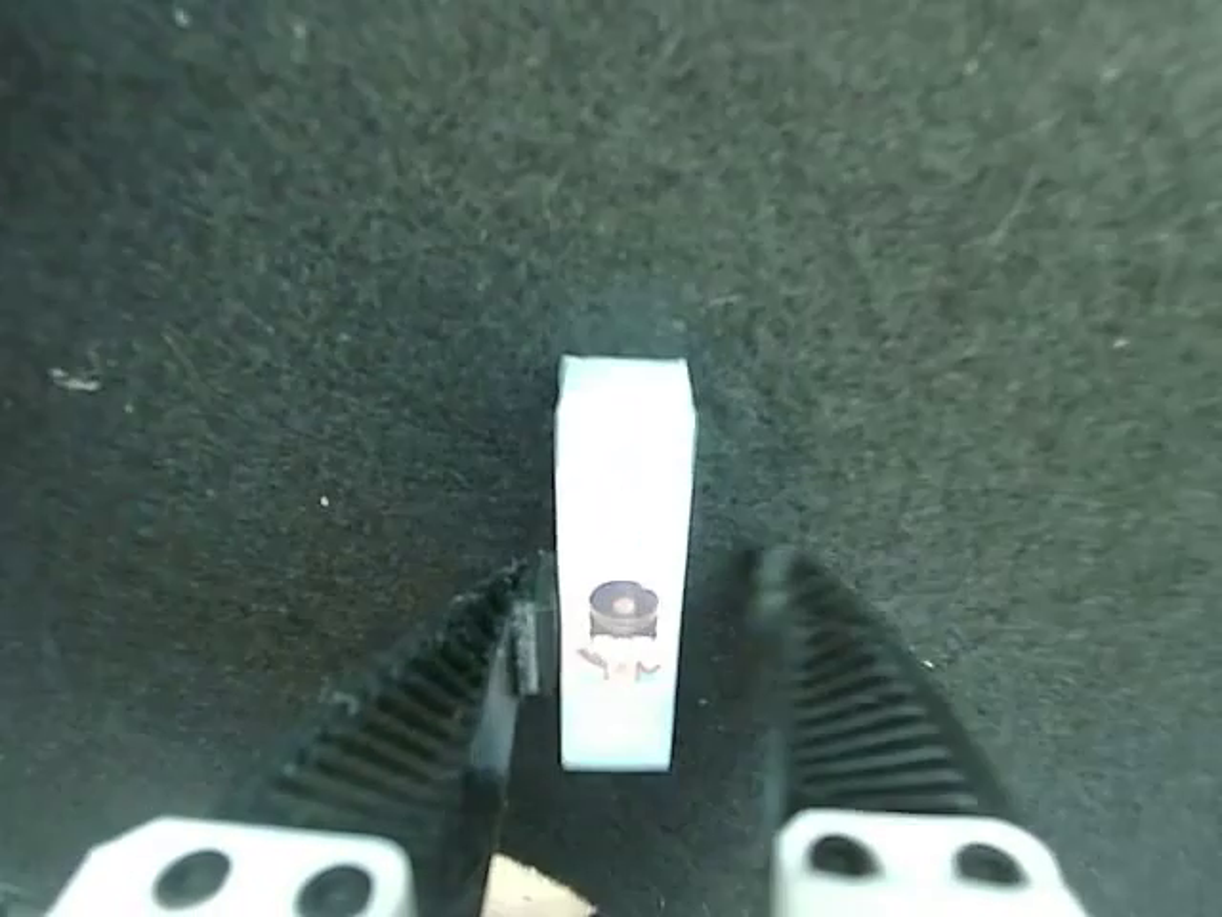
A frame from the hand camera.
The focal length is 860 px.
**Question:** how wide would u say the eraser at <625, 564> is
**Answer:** The eraser at <625, 564>: about 17 mm.

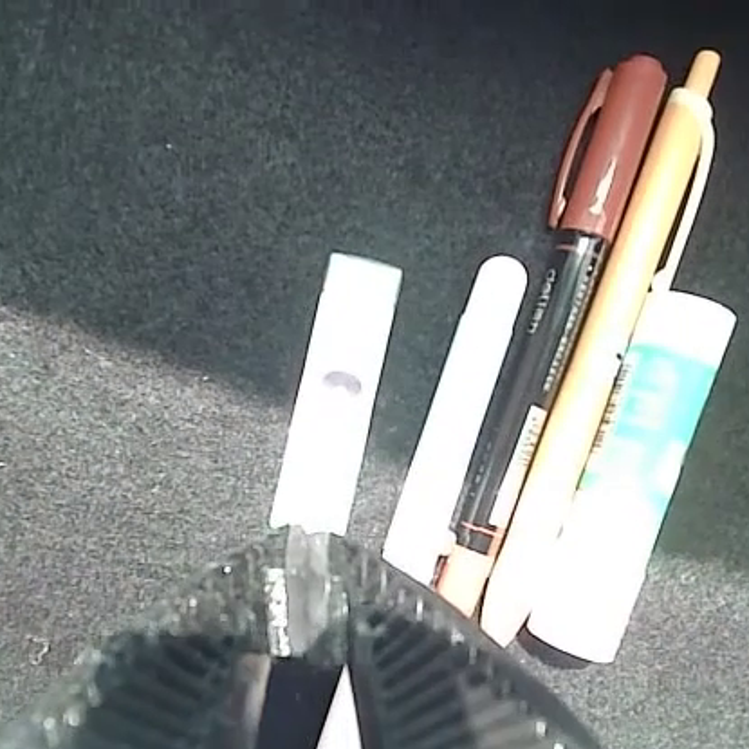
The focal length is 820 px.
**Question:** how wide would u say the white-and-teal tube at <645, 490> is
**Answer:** The white-and-teal tube at <645, 490>: about 20 mm.

